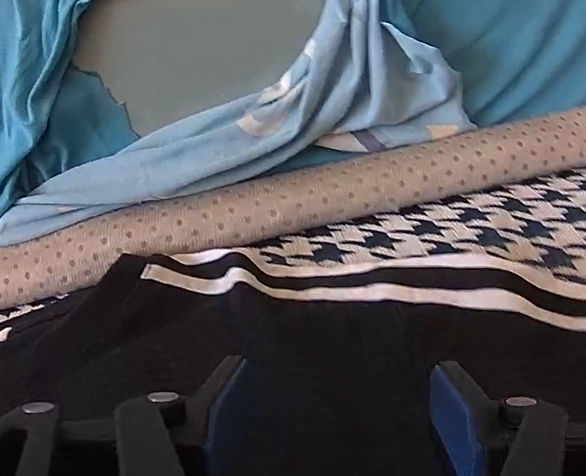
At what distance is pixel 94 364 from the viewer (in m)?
0.220

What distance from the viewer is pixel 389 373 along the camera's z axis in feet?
0.655

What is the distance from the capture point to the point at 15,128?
0.878ft

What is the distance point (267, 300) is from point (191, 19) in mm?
148

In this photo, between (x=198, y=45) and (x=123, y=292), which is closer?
(x=123, y=292)

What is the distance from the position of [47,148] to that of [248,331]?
152 millimetres

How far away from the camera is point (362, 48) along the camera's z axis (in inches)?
10.87

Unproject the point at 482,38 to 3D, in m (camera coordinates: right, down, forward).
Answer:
(0.106, -0.113, 0.298)

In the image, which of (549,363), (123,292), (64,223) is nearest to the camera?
(549,363)

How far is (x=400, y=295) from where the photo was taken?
22.9 centimetres

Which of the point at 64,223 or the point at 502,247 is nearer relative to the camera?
the point at 502,247

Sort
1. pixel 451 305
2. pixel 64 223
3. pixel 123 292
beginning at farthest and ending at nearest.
1. pixel 64 223
2. pixel 123 292
3. pixel 451 305

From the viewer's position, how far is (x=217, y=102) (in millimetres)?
292

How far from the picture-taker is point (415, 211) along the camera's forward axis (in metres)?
0.292

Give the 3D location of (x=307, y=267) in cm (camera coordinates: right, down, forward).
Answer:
(0.7, 1.3, 25.8)

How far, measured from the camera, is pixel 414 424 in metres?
0.183

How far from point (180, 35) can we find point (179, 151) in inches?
2.37

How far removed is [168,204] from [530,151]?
0.635 feet

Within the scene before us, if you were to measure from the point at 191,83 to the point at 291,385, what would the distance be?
0.548ft

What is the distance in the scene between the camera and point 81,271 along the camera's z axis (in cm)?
27.4

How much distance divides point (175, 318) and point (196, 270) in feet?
0.112

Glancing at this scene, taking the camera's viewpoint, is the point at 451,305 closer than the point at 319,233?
Yes

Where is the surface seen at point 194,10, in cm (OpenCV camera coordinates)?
(-5.1, -11.5, 27.4)
